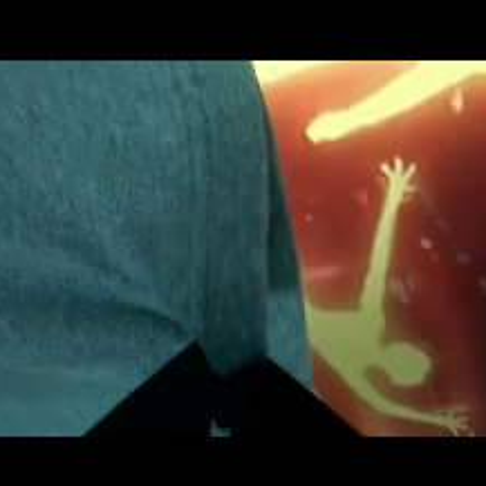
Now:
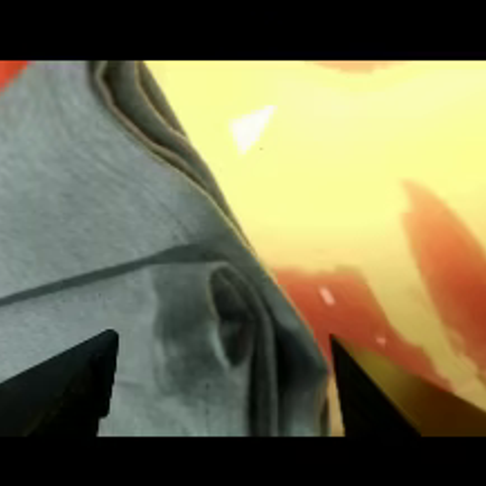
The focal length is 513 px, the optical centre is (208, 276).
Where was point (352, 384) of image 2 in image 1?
on the gripper
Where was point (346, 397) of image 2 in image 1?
on the gripper
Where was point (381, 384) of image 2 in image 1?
on the gripper
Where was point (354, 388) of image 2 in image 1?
on the gripper
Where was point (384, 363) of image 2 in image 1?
on the gripper
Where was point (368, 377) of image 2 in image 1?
on the gripper
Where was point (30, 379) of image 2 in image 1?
on the gripper
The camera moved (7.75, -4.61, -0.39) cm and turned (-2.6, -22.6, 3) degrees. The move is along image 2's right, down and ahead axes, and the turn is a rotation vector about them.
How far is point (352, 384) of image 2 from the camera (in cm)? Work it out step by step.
In image 1: it moves with the camera, so can't triangulate
Estimated depth ≈ 16.6 cm
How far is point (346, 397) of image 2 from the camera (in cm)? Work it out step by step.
In image 1: it moves with the camera, so can't triangulate
Estimated depth ≈ 17.5 cm
